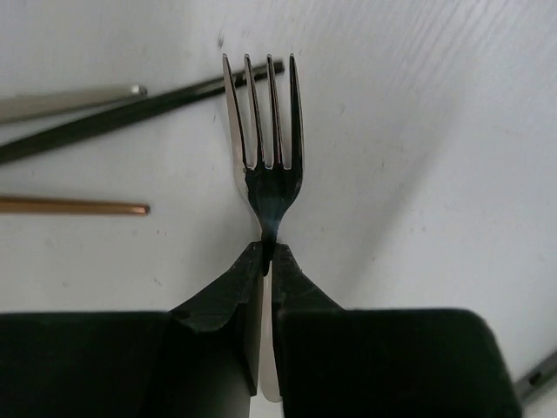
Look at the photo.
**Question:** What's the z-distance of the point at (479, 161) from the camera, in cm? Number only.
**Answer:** 13.2

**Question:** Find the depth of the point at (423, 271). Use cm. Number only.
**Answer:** 16.0

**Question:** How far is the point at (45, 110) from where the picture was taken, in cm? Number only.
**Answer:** 12.0

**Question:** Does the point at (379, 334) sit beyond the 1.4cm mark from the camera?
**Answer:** Yes.

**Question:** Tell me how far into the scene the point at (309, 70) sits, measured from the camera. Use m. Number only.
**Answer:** 0.115

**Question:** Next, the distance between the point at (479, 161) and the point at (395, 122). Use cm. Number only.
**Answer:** 3.9

